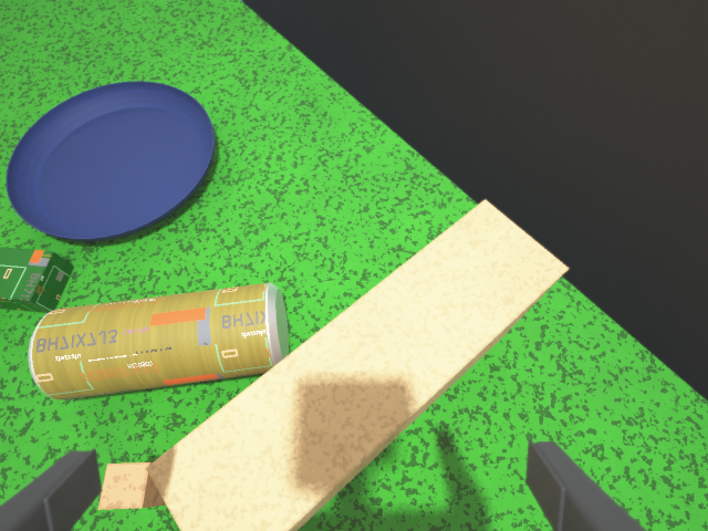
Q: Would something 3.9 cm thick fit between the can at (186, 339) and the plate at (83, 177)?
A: yep
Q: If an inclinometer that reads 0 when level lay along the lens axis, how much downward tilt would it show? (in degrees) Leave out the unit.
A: 63
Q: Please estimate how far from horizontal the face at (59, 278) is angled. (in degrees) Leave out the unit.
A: 90
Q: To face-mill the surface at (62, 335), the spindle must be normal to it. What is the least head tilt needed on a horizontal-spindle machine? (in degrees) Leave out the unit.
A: 89
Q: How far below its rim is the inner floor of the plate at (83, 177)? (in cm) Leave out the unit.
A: 1.6
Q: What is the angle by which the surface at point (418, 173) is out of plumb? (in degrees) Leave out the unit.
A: 90
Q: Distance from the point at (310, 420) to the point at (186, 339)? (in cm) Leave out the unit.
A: 10.8
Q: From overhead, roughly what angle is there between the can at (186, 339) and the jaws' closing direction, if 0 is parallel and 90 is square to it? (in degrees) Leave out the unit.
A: 6
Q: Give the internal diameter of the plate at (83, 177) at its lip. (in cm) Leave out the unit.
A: 15.6
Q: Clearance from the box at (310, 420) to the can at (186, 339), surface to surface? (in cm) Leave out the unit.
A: 2.3
